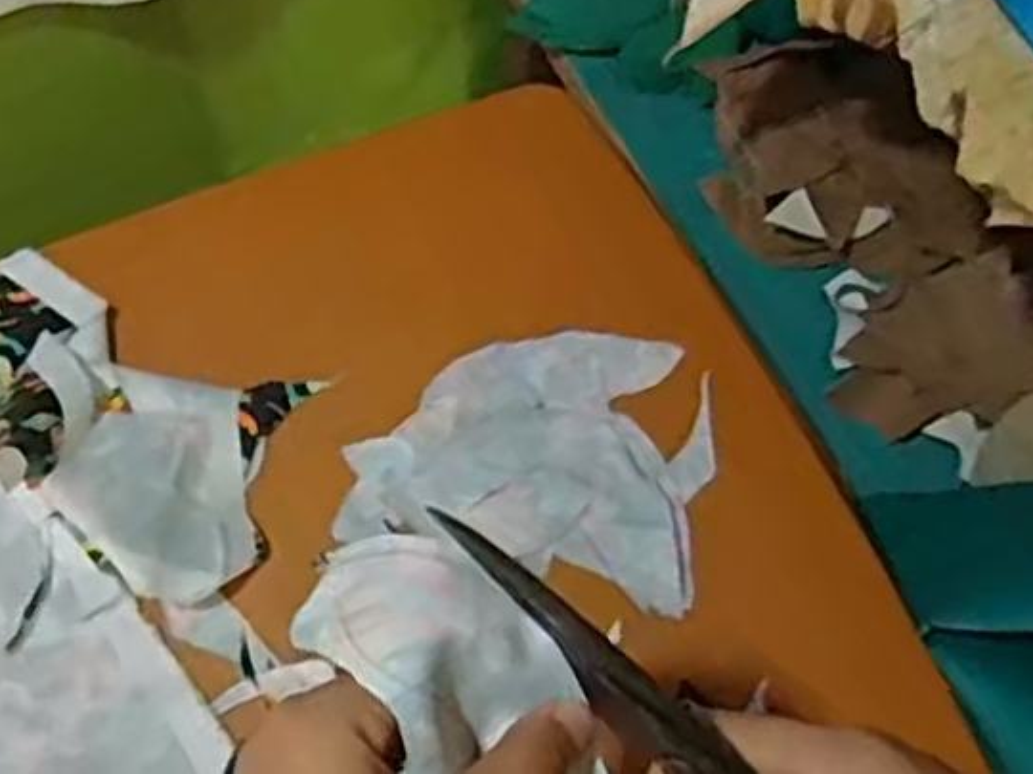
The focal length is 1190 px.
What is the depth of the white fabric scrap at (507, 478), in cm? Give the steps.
Edge pixels: (344, 459), (716, 459)
Physical size ~ 18.6 cm
Size in pixels = 716 - 344 = 372 px
Distance = focal length * physical size / size in pixels = 1190 * 18.6 / 372 = 59.5 cm
